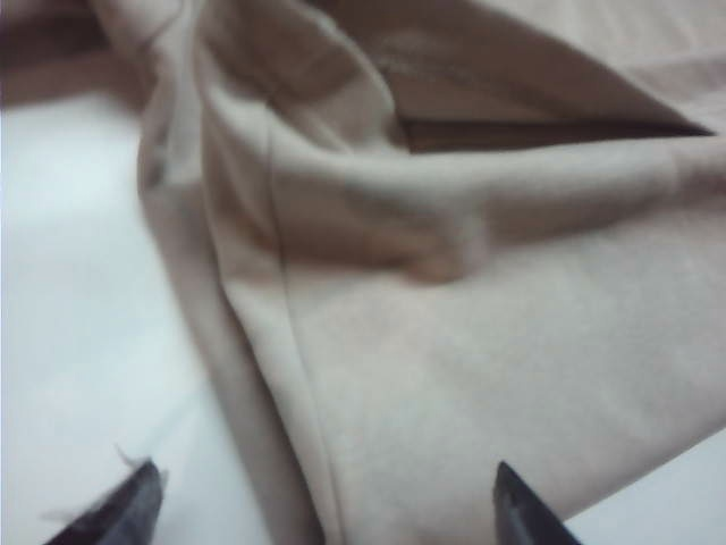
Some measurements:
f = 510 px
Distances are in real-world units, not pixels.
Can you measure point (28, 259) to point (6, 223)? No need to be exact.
The distance is about 1 centimeter.
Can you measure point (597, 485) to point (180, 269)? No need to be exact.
The distance is about 15 centimeters.
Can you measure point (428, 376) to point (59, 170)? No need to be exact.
The distance is about 12 centimeters.
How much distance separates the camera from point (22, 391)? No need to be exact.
Around 13 centimeters.
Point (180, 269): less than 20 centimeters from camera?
Yes.
